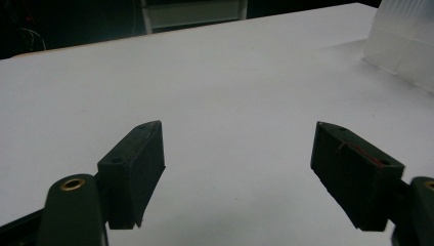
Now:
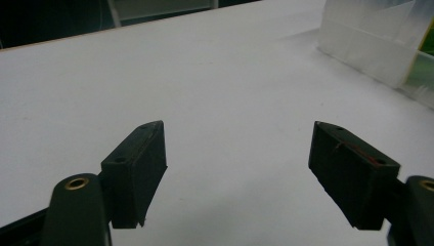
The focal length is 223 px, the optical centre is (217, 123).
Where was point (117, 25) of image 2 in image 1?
[148, 32]
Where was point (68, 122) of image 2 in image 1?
[121, 115]
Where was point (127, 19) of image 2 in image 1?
[158, 28]
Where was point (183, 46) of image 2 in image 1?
[226, 51]
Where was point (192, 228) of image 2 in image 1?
[249, 227]
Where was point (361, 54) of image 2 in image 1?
[415, 66]
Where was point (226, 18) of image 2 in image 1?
[266, 27]
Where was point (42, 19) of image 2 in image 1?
[82, 25]
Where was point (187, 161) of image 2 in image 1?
[239, 161]
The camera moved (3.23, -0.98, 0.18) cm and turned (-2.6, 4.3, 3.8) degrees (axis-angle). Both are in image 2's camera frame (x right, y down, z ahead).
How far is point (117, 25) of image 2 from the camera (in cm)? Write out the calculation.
In image 1: (148, 32)
Lens distortion: small
Corrected for the turn = (148, 32) rotated by (2.6, -4.3, -3.8) degrees = (121, 23)
Disparity in x = 121 - 117 = 4 px, too small to triangulate
Estimated depth ≈ 142.0 cm
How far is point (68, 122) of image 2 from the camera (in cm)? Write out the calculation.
In image 1: (121, 115)
Lens distortion: small
Corrected for the turn = (121, 115) rotated by (2.6, -4.3, -3.8) degrees = (100, 112)
Disparity in x = 100 - 68 = 32 px
Pixels from centre = 100 - 217 = -117 px
Depth = (focal length * move right - pixels from centre * move ahead) / disparity = (223 * 3.23 - (-117) * 0.18) / 32 = (720.29 - (-21.06)) / 32 = 741.35 / 32 = 23.2 cm
